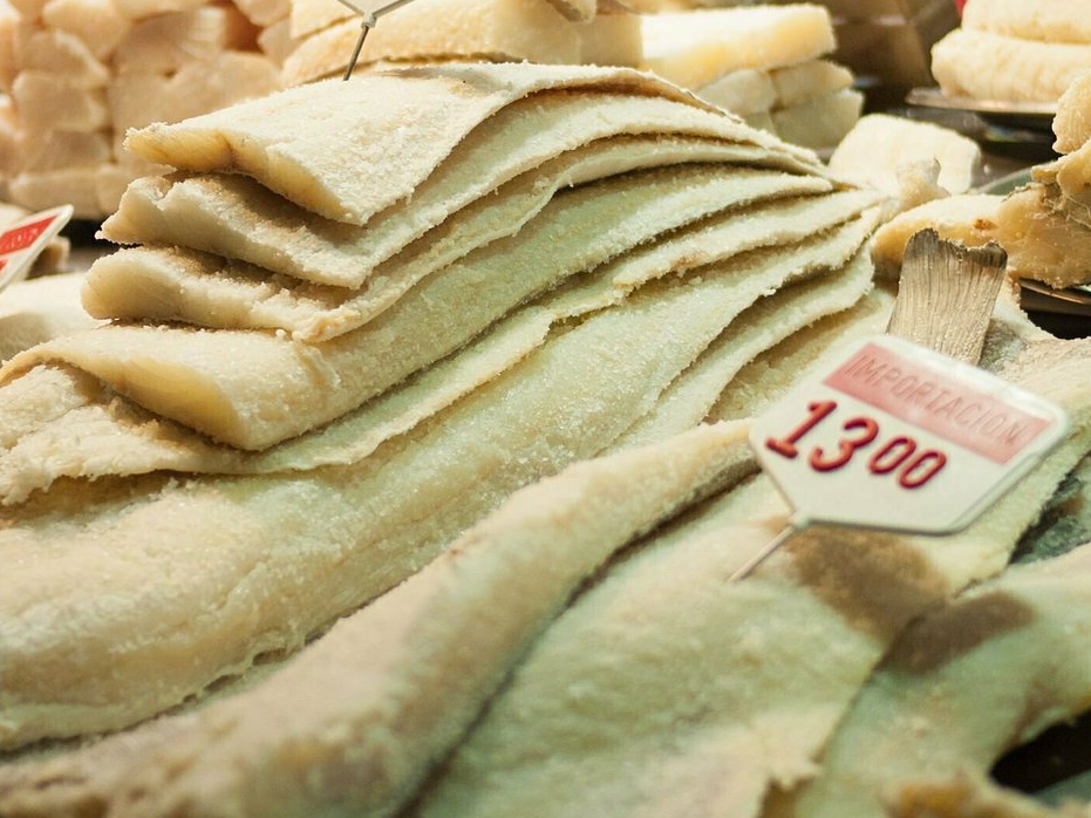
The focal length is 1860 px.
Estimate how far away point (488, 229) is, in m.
0.63
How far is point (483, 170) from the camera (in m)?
0.64
